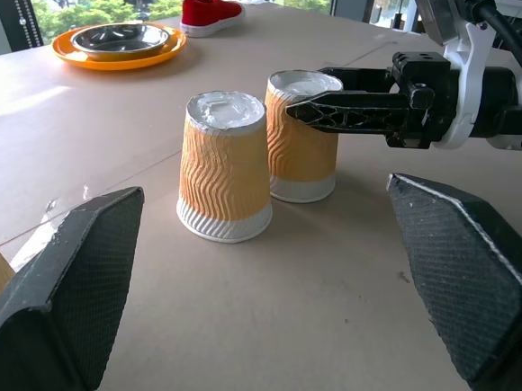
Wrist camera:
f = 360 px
[request] From end to end, how long is the cup @ (225, 207)?
A) 0.050 metres B) 0.107 metres
[reply] B
[request] I'm about to grab the cup @ (225, 207). How wide is it?
A) 0.061 metres B) 0.036 metres
[reply] A
[request] For this image, determine the depth of the cup @ (225, 207).
A) 0.129 metres B) 0.971 metres C) 0.496 metres D) 0.253 metres
[reply] D
